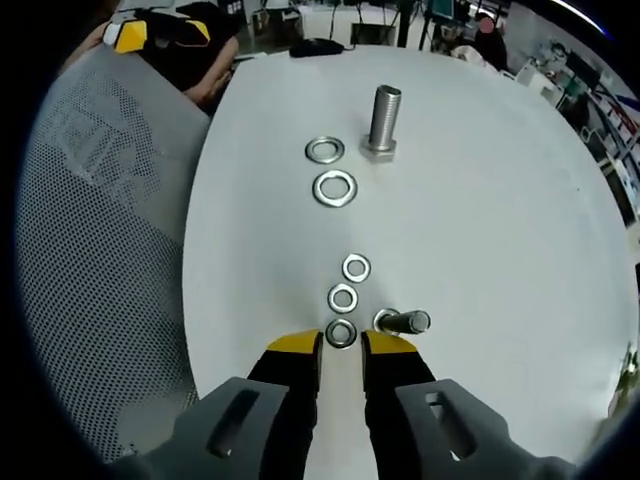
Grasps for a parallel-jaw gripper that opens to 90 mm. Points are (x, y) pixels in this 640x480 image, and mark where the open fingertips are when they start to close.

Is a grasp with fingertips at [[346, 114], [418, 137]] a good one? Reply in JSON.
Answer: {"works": true}

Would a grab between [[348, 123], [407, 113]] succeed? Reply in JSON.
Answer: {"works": true}

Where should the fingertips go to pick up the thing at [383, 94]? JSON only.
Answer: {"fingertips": [[357, 118], [408, 128]]}

